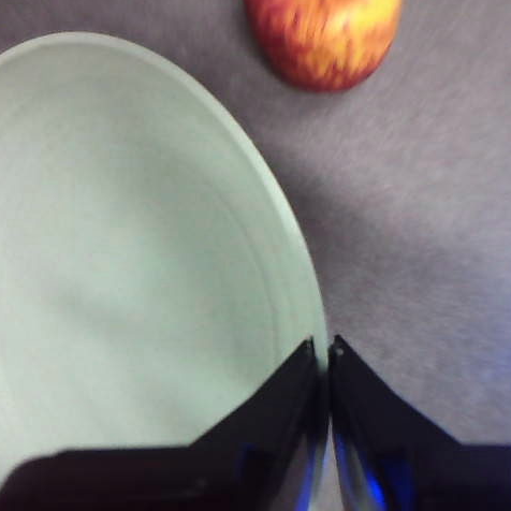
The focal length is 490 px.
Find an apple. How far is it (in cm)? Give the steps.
Pixel: (323, 32)
Endpoints: (257, 44), (391, 44)
Span in pixels = 391 - 257 = 134 px
Actual span ≈ 6.3 cm
Distance from the camera = focal length × actual span / span in pixels = 490 × 6.3 / 134 = 23.0 cm
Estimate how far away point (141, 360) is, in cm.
18.5
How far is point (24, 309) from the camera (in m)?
0.20
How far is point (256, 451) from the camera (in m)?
0.06
